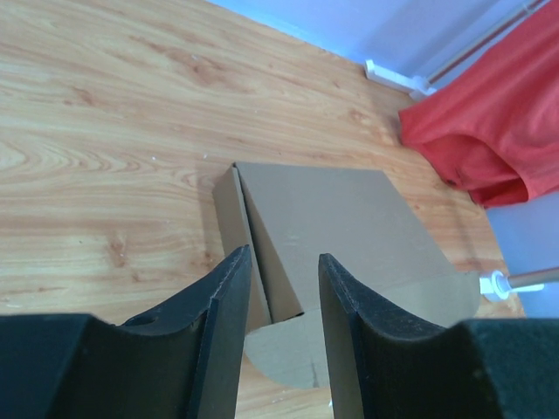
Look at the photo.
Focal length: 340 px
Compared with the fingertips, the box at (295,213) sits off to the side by 1 cm right.
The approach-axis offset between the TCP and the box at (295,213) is 16 cm.
